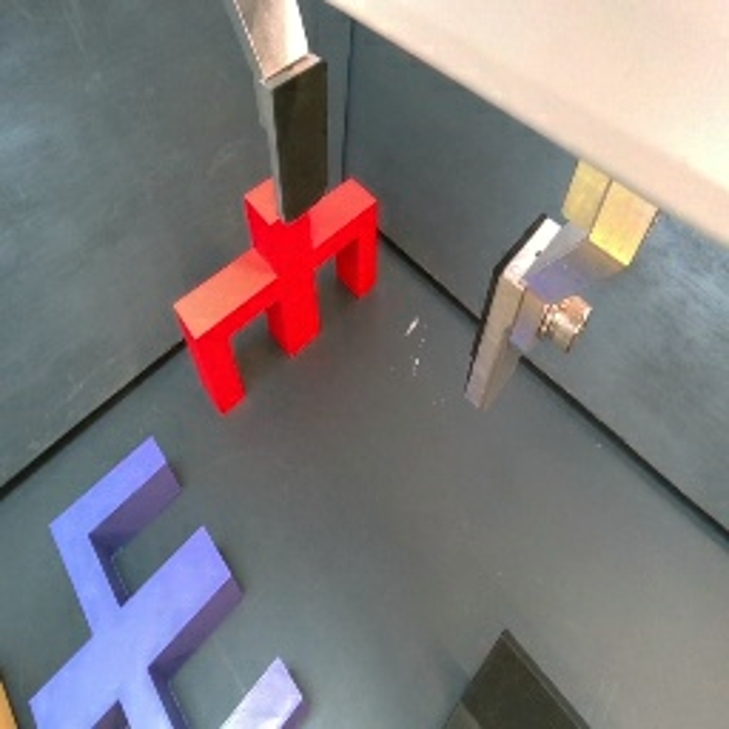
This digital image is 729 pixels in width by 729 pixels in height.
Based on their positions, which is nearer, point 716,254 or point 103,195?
point 716,254

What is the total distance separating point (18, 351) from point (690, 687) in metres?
0.44

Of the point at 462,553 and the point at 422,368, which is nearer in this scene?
the point at 462,553

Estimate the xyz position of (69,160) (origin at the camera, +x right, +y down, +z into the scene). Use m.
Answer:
(-0.201, -0.109, 0.311)

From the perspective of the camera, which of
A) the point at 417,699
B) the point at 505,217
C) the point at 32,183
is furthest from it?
the point at 505,217

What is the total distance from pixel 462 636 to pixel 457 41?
0.25 metres

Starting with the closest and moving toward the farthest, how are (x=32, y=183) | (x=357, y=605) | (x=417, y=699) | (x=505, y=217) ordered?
(x=417, y=699) → (x=357, y=605) → (x=32, y=183) → (x=505, y=217)

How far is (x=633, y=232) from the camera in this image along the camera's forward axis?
9.5cm

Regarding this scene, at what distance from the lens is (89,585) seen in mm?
244

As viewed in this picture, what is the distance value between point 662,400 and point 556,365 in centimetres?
6.8

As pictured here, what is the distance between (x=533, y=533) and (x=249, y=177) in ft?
1.00

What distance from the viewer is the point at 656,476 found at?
0.30 metres

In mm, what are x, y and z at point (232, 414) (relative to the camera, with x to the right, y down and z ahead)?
(-92, 26, 331)

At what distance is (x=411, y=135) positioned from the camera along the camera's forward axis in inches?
15.70

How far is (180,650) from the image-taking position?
0.24m

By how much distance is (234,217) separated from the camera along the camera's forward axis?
0.38 m

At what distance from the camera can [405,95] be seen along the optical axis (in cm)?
40.2

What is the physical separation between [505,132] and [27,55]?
0.34 metres

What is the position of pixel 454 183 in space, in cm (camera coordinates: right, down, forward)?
(8.3, -11.7, 37.6)

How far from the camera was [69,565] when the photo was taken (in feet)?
0.82

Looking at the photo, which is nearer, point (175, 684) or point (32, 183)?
point (175, 684)

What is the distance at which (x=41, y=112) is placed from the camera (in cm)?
30.1

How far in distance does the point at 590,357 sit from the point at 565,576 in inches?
4.71
